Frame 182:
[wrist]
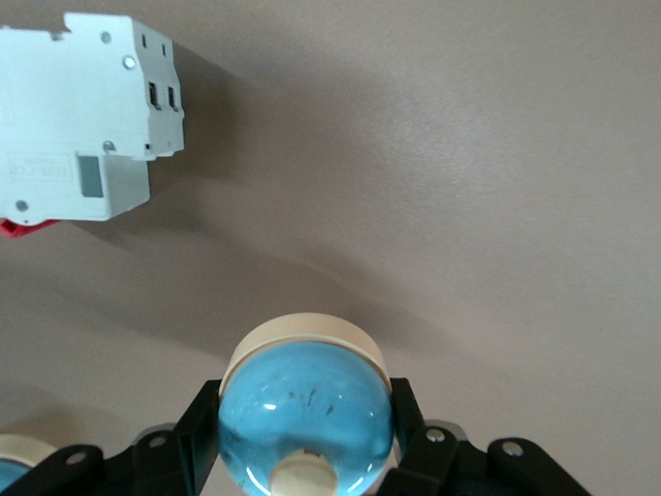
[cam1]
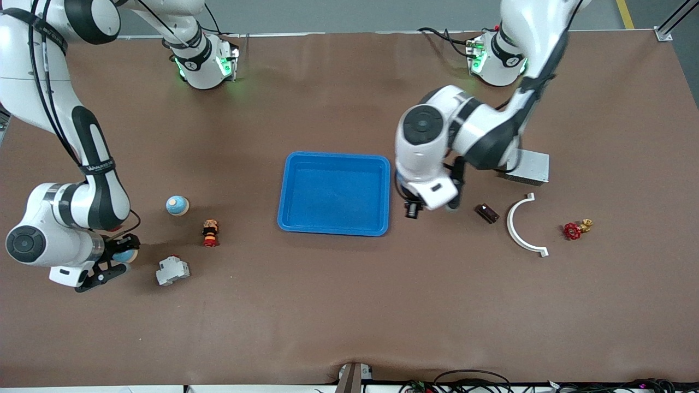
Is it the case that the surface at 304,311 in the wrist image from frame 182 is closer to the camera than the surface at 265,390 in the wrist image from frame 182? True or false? False.
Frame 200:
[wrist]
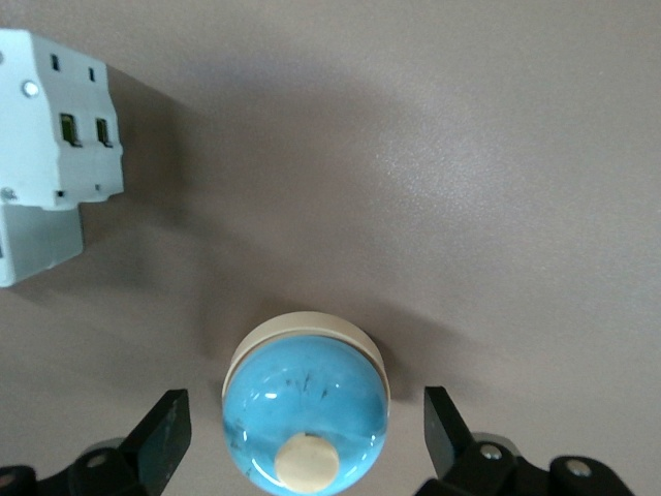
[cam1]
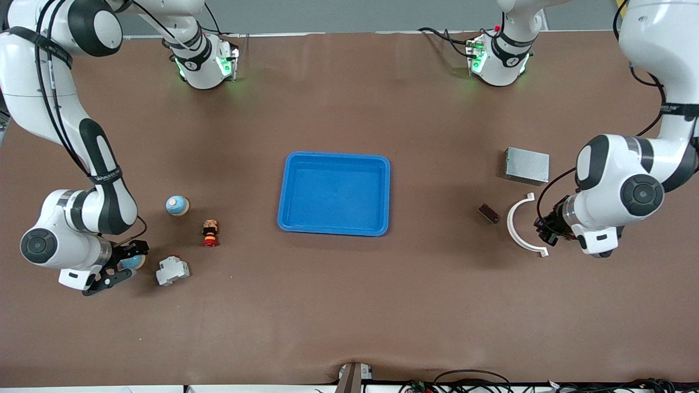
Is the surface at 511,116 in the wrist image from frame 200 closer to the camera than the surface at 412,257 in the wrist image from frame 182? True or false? True.
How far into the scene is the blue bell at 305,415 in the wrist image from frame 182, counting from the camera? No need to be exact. 12 cm.
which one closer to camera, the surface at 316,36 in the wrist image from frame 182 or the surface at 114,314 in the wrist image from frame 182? The surface at 316,36 in the wrist image from frame 182.
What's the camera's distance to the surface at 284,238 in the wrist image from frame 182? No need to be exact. 18 cm.
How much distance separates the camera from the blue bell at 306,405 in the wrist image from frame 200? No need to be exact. 12 cm.
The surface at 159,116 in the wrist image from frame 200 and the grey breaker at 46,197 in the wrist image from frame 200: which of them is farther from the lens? The surface at 159,116 in the wrist image from frame 200.
